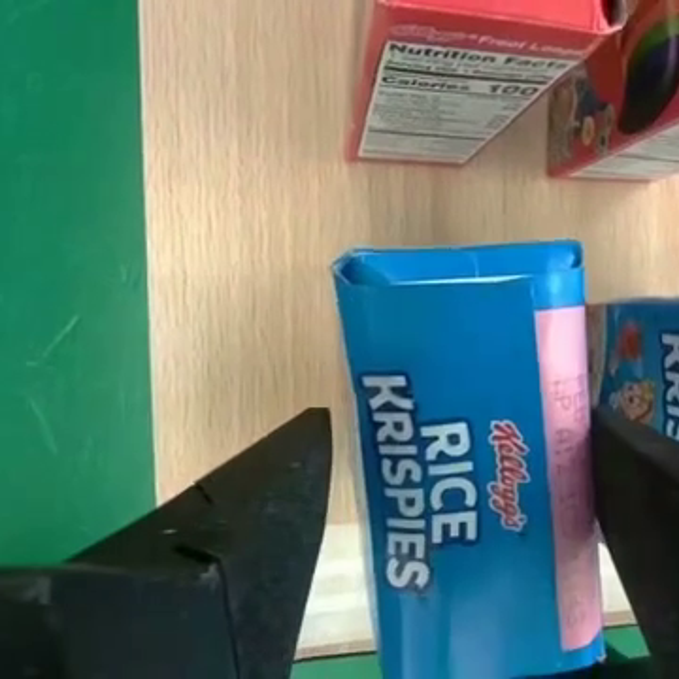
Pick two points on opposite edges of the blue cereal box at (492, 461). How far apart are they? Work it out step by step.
Physical size ≈ 3.6 cm
Edge pixels: (361, 468), (587, 456)
Apparent size = √((587 − 361)² + (468 − 456)²) = 226 px
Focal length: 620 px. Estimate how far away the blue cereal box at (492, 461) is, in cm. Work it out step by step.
Depth = focal length × physical size ÷ apparent size = 620 × 3.6 ÷ 226 = 9.9 cm
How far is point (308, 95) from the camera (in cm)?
20.7
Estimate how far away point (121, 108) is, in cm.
33.3
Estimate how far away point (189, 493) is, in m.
0.07
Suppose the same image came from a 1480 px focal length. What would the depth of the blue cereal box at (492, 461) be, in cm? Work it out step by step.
Depth = focal length × physical size ÷ apparent size = 1480 × 3.6 ÷ 226 = 23.6 cm
